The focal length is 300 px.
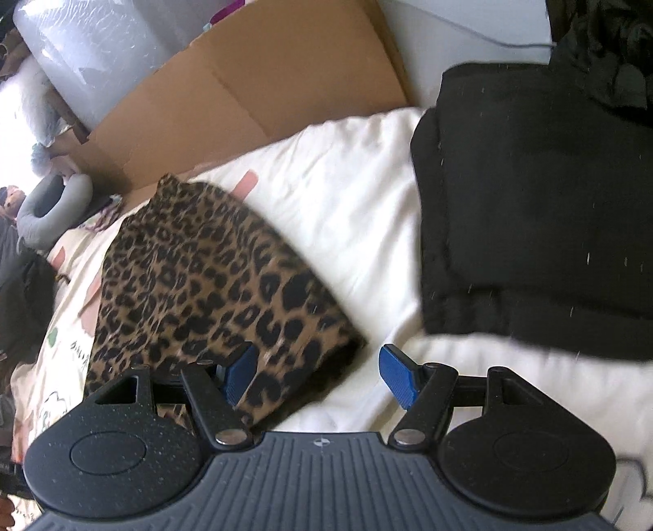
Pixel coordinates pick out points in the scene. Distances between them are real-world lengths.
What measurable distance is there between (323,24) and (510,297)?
13.38 inches

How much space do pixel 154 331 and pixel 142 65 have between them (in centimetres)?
55.5

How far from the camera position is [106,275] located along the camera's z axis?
0.353 metres

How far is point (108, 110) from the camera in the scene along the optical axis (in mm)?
526

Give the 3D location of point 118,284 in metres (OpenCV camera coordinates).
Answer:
(-0.269, 0.009, 0.335)

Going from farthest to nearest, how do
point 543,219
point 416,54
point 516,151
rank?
point 416,54 > point 516,151 > point 543,219

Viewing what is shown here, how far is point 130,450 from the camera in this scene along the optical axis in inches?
1.78

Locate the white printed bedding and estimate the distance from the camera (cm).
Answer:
(346, 196), 27.9 cm

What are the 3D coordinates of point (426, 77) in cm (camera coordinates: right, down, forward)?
(13.4, -25.7, 31.2)

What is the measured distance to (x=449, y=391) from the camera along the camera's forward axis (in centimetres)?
7.4

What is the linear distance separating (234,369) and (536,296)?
15.5 centimetres

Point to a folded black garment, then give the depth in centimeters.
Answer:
[538,212], 15.1 centimeters

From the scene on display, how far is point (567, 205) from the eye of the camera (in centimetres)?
14.3

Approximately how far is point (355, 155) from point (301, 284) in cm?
17.3

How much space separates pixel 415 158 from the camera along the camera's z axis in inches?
9.74

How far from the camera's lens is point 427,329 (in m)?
0.182

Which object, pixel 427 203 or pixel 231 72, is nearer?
pixel 427 203

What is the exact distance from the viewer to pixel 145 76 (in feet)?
1.459

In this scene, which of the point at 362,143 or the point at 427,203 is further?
the point at 362,143
